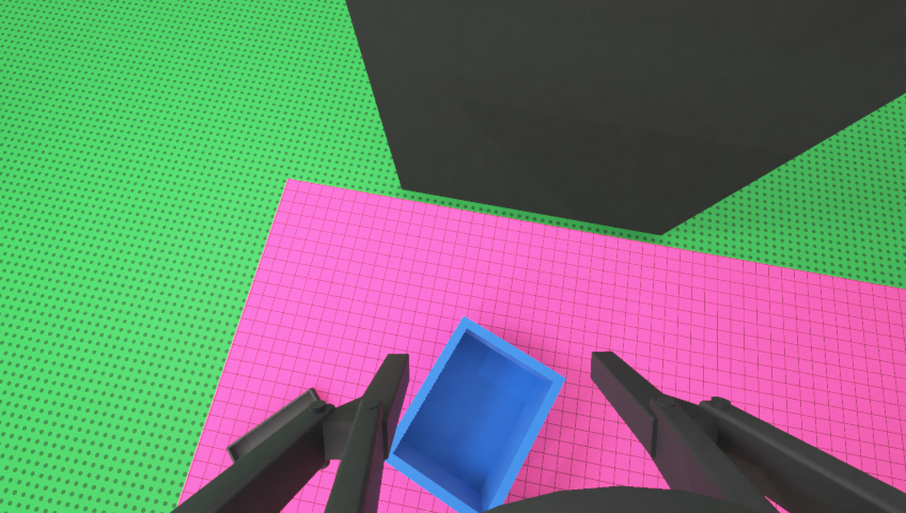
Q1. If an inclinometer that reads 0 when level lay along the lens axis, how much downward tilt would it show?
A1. approximately 75 degrees

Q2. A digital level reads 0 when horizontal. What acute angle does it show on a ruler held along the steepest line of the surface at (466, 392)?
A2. approximately 0 degrees

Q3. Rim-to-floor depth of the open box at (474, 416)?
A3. approximately 2.1 in

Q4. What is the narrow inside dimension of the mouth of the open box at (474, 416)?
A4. approximately 3.6 in

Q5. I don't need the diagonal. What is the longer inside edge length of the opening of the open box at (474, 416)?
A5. approximately 4.9 in

